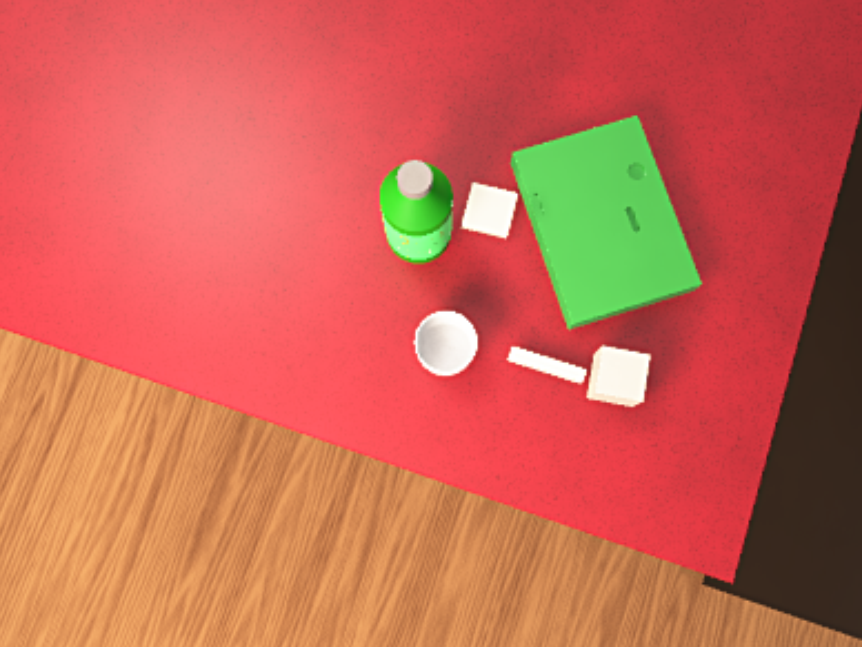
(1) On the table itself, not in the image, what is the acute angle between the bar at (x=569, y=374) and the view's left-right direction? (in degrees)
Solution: 18
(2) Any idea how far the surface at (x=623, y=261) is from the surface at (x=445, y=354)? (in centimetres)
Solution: 20
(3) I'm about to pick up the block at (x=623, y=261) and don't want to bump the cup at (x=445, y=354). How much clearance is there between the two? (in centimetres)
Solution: 10
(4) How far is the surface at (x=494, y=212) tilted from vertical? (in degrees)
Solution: 90
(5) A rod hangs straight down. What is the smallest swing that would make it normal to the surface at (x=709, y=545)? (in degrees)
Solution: 0
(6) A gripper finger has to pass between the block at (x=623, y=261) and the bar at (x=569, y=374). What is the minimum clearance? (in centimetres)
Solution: 4
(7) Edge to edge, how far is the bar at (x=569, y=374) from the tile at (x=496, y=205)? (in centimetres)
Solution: 12
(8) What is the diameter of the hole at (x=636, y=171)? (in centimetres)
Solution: 2
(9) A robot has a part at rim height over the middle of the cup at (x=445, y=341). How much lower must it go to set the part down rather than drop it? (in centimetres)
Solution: 4
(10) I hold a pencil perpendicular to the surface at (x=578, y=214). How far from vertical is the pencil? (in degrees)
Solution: 0
